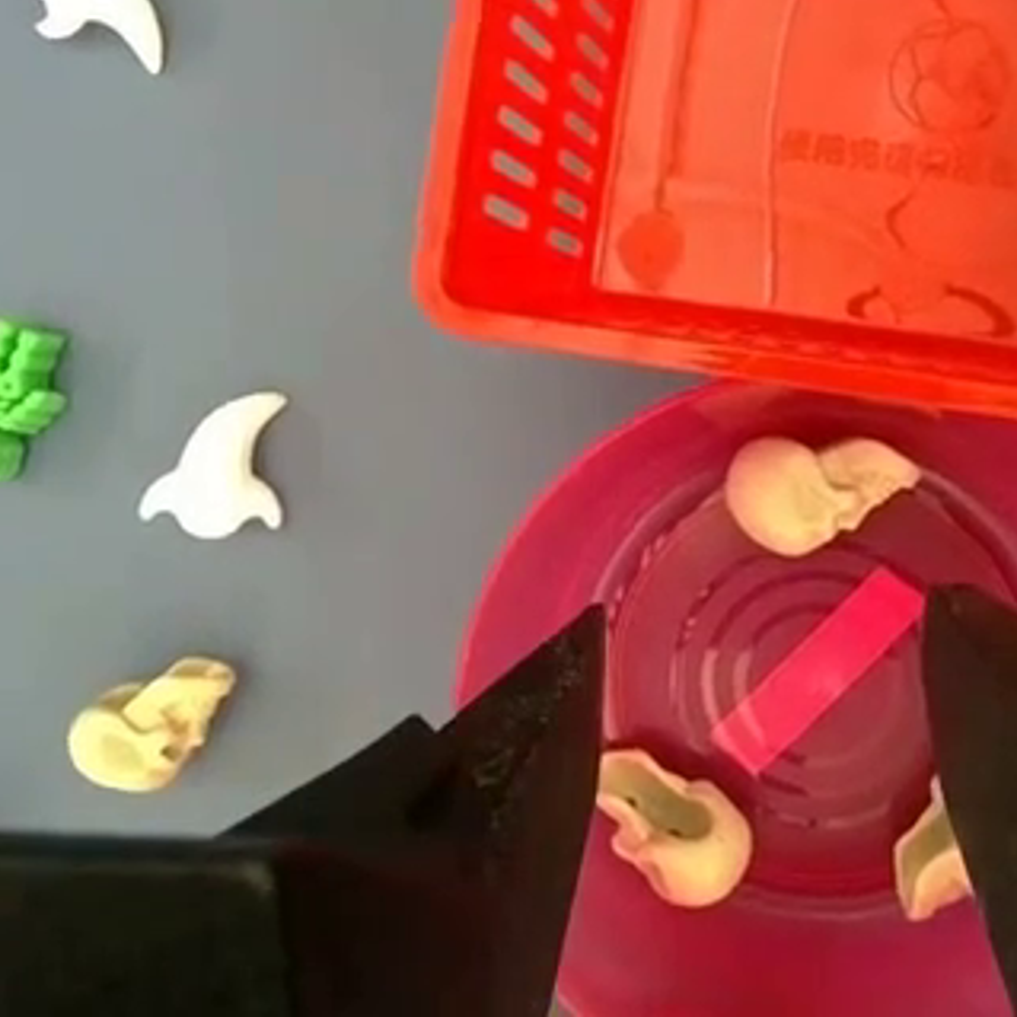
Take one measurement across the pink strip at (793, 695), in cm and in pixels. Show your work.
True span ≈ 4.8 cm
Edges: (731, 756), (907, 585)
Span in pixels = √((907 − 731)² + (756 − 585)²) = 245 px
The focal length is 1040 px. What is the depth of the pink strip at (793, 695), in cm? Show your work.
Distance = focal length × true span / span in pixels = 1040 × 4.8 / 245 = 20.4 cm
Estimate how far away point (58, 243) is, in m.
0.219
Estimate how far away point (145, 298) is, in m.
0.217
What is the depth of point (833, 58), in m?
0.196
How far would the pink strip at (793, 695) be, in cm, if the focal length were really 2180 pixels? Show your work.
Distance = focal length × true span / span in pixels = 2180 × 4.8 / 245 = 42.7 cm
